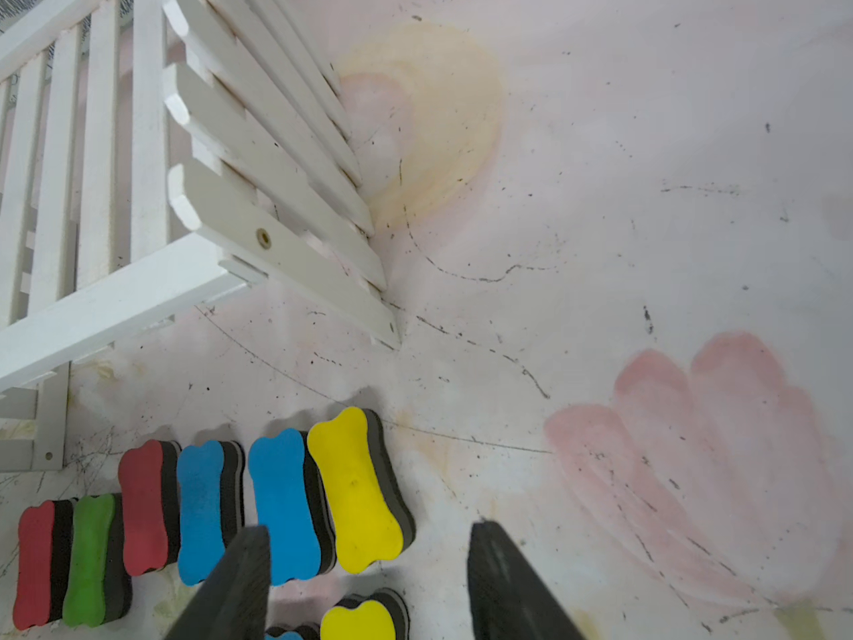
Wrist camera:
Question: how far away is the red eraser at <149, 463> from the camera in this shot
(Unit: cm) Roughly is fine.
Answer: About 29 cm from the camera.

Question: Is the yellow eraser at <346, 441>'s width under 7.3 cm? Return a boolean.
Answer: True

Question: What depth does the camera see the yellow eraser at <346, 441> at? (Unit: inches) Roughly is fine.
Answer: Maybe 9 in.

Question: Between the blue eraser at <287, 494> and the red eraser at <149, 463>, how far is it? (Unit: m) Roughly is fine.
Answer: They're about 0.11 m apart.

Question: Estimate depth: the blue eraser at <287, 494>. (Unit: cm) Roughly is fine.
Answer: I'd say 25 cm.

